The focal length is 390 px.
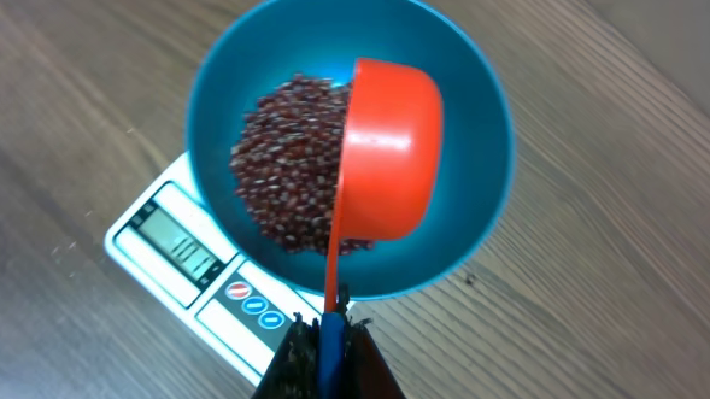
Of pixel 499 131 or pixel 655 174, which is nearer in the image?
pixel 499 131

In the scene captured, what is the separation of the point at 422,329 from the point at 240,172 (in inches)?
6.73

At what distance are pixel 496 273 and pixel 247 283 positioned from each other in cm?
18.7

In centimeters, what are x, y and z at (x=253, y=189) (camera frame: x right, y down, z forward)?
(-6.0, -0.6, 23.2)

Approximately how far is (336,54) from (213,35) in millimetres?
114

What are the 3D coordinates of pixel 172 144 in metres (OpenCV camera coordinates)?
(-0.132, -0.040, 0.279)

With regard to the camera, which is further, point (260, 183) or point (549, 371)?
point (549, 371)

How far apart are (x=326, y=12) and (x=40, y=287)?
0.828 feet

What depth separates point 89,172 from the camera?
26.5 cm

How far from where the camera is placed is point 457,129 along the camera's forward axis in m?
0.245

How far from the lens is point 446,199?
0.811ft

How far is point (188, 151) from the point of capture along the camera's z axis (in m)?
0.182

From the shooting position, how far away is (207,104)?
202 mm

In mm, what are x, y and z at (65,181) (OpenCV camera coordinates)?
(-200, -13, 261)

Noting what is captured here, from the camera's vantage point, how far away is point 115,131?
27.3 cm

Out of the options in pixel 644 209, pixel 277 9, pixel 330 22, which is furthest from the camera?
pixel 644 209

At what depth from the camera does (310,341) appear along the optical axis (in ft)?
0.259

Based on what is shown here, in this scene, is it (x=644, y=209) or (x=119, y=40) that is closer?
(x=119, y=40)

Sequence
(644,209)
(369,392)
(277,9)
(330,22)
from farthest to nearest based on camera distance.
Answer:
(644,209)
(330,22)
(277,9)
(369,392)

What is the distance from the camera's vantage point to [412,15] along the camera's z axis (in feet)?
0.724

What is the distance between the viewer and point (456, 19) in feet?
1.128

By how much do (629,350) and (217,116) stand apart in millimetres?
351

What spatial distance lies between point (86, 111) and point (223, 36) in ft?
0.493
